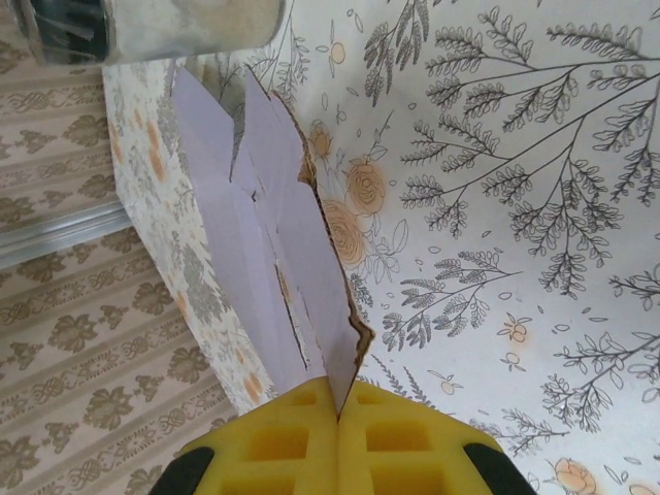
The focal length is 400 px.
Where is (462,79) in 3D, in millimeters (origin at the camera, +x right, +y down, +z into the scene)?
(47, -61, 145)

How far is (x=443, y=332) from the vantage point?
202 millimetres

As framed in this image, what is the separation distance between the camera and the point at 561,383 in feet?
0.53

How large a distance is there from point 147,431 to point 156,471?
6.2cm

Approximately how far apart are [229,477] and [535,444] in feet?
0.58

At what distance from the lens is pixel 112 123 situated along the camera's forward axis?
0.56 meters

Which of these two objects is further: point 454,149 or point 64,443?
point 64,443

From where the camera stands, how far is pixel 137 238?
0.79 metres

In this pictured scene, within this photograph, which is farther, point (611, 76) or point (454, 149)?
point (454, 149)

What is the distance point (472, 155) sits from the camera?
154 mm

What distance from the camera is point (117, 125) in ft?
1.79

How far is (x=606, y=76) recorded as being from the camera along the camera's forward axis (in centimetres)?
11.2

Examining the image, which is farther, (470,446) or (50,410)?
(50,410)

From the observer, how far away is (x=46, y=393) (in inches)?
24.59

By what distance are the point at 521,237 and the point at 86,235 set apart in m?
0.80

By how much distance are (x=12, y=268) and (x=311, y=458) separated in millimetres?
830

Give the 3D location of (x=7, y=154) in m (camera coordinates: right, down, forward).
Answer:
(-0.450, -0.129, 0.551)

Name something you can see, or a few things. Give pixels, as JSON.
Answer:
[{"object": "glass jar", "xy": [156, 25]}, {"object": "paper box", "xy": [279, 206]}]
